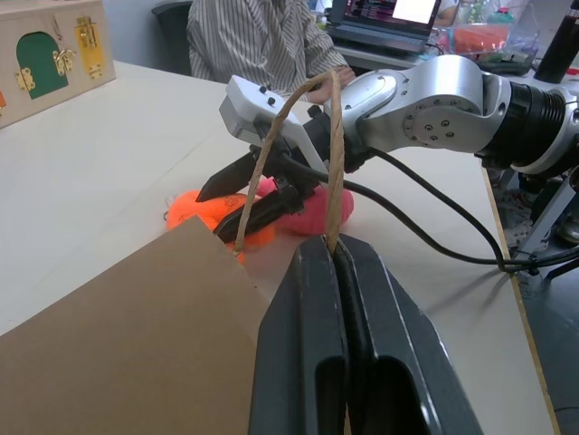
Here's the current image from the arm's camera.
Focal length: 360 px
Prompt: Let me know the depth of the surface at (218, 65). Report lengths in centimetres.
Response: 109.2 cm

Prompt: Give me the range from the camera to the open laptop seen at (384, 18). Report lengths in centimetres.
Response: 121.2 cm

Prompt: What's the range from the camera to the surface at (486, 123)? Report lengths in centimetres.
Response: 25.5 cm

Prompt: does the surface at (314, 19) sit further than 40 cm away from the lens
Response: yes

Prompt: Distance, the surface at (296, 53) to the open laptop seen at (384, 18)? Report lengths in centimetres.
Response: 39.3 cm

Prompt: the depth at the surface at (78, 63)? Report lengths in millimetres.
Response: 653 mm

